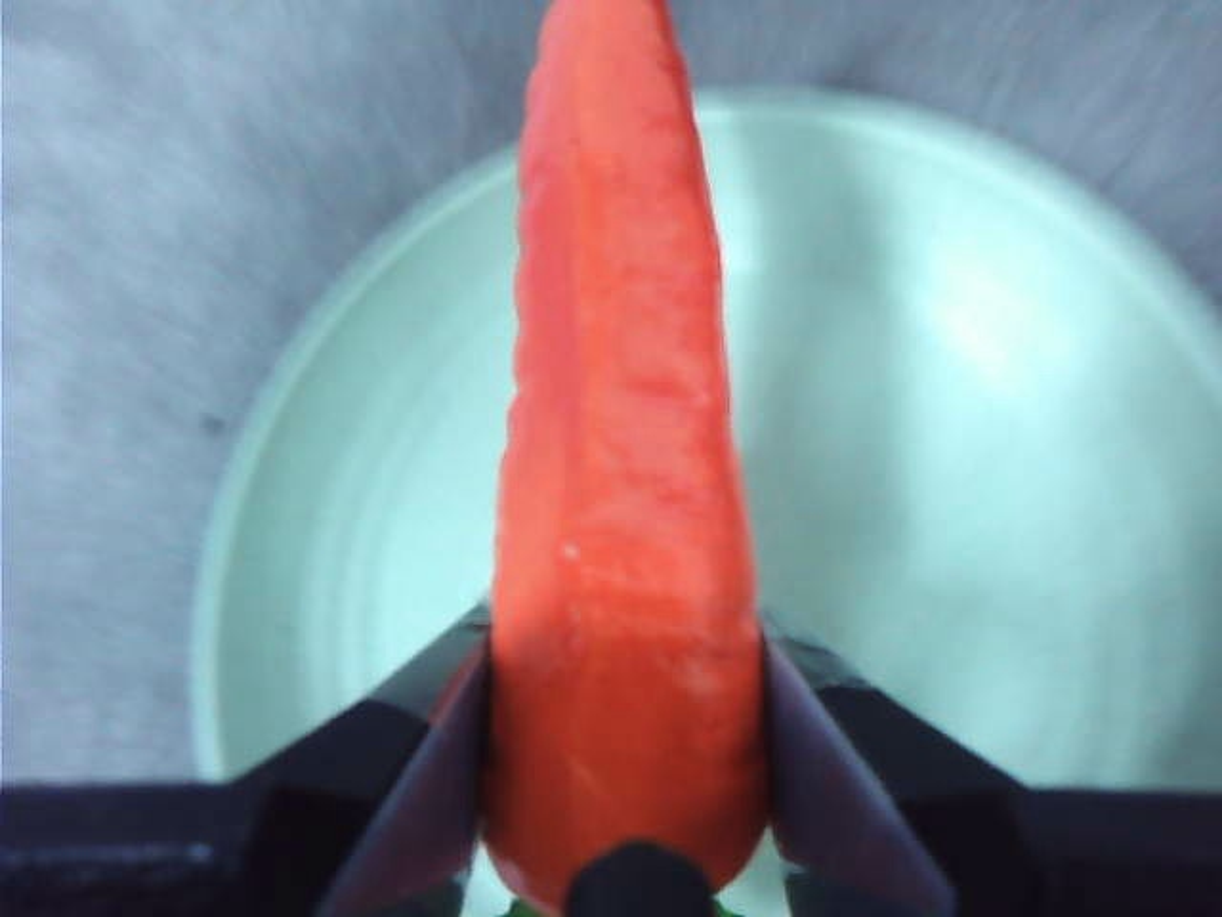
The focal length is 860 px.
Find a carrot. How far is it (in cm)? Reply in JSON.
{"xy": [625, 629], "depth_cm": 9.9}
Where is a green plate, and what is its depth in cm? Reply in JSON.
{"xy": [978, 381], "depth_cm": 17.8}
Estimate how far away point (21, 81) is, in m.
0.302
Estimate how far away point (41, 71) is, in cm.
30.0
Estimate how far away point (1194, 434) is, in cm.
16.6
